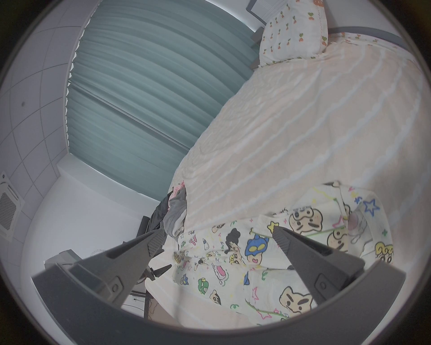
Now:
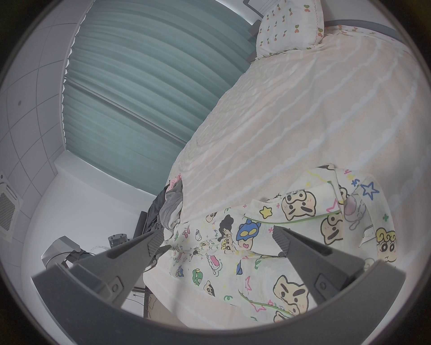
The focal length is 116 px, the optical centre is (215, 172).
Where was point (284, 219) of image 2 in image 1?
hidden
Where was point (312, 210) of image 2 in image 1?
[318, 226]
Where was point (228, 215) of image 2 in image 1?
[235, 229]
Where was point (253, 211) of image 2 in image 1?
[261, 226]
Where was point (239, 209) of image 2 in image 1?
[245, 223]
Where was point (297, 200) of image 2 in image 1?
[305, 217]
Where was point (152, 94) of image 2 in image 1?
[156, 101]
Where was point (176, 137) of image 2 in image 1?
[179, 143]
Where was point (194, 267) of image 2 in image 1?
[200, 276]
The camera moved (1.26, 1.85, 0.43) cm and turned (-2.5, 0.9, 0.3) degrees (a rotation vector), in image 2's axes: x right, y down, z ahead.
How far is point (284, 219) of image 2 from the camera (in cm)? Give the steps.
Same point in image 1: hidden, so can't triangulate
Depth by eye: about 14.7 cm
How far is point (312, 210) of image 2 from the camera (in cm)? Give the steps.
Same point in image 1: (318, 226)
Lens distortion: too large to triangulate
Depth by eye: about 11.7 cm
